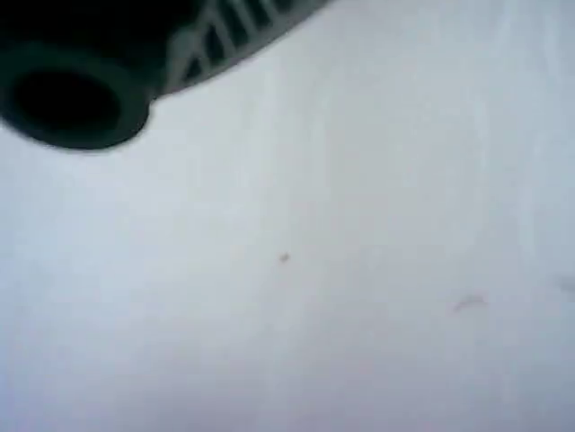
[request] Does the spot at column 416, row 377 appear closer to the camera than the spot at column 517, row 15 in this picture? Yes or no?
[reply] no
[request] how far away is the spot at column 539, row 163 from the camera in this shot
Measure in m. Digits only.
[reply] 0.232
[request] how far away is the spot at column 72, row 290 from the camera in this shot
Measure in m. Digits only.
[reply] 0.273
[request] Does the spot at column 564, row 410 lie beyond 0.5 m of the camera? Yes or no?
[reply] no
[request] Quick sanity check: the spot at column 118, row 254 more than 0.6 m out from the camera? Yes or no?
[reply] no
